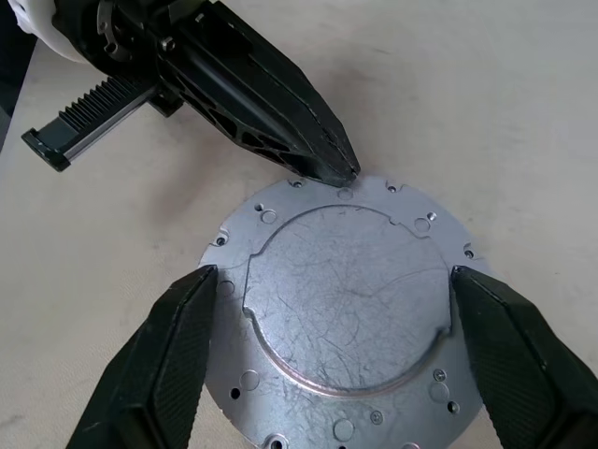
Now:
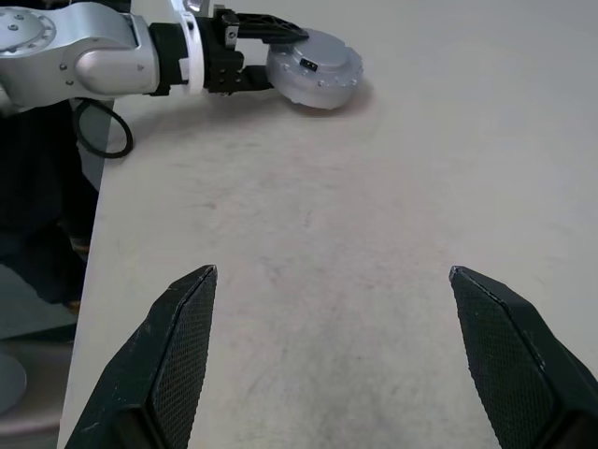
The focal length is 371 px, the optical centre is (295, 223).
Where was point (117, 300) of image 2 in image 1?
[22, 212]
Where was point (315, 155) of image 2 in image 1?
[345, 27]
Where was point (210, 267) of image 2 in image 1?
on the gripper
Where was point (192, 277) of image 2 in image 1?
on the gripper
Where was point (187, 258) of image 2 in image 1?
[127, 164]
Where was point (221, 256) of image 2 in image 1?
[175, 168]
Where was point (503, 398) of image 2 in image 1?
on the gripper
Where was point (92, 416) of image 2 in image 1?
on the gripper
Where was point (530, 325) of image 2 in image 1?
on the gripper
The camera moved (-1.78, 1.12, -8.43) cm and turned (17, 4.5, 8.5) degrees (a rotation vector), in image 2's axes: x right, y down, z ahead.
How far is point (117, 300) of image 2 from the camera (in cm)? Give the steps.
In image 1: (22, 212)
Lens distortion: small
With the camera's turn undone = (22, 212) rotated by (-17, -4.5, -8.5) degrees = (-33, 376)
Parallax in x = -33 − 117 = -150 px
Pixels from centre = -33 − 295 = -328 px
Depth = (focal length × move right − pixels from centre × move ahead) / parallax = (371 × (-1.78) − (-328) × (-8.43)) / (-150) = (-660.38 − 2765.04) / (-150) = -3425.42 / (-150) = 22.8 cm
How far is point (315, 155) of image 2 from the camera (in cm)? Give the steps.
In image 1: (345, 27)
Lens distortion: small
With the camera's turn undone = (345, 27) rotated by (-17, -4.5, -8.5) degrees = (293, 150)
Parallax in x = 293 − 315 = -22 px
Pixels from centre = 293 − 295 = -2 px
Depth = (focal length × move right − pixels from centre × move ahead) / parallax = (371 × (-1.78) − (-2) × (-8.43)) / (-22) = (-660.38 − 16.86) / (-22) = -677.24 / (-22) = 30.8 cm
